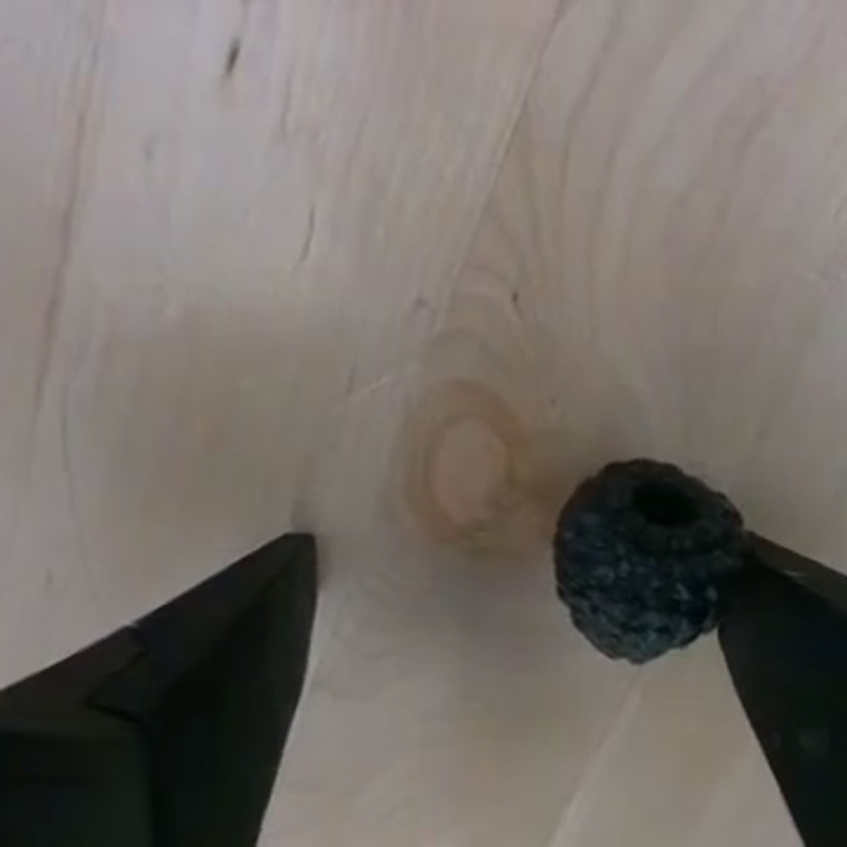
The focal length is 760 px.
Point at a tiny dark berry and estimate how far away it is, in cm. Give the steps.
Position in the image: (652, 558)
Opposite edges: (595, 645), (688, 476)
Span in the image = sqrt((688 - 595)**2 + (645 - 476)**2) = 193 px
Physical span ~ 2.4 cm
Distance from the camera = focal length * physical span / span in the image = 760 * 2.4 / 193 = 9.5 cm
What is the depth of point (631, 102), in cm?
9.0
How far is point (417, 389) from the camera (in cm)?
9.9
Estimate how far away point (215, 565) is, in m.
0.106
